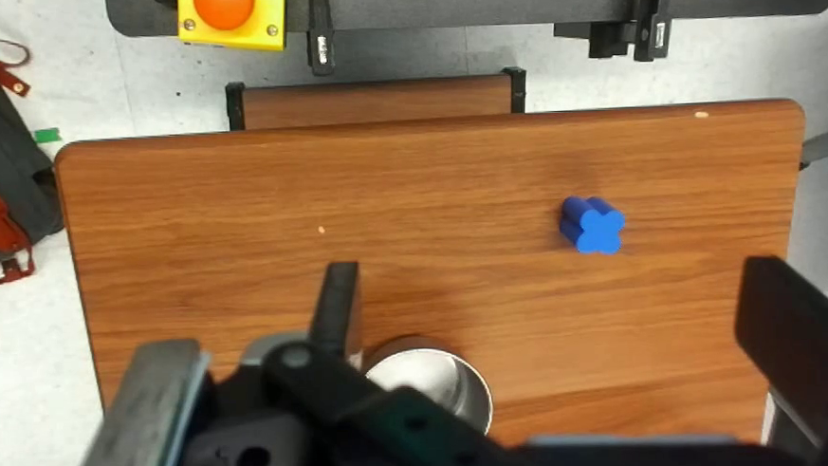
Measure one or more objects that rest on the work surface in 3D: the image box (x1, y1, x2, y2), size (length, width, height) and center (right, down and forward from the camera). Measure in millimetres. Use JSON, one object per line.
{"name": "blue plastic block", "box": [560, 196, 625, 254], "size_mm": [36, 36, 51], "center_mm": [137, -13, 541]}

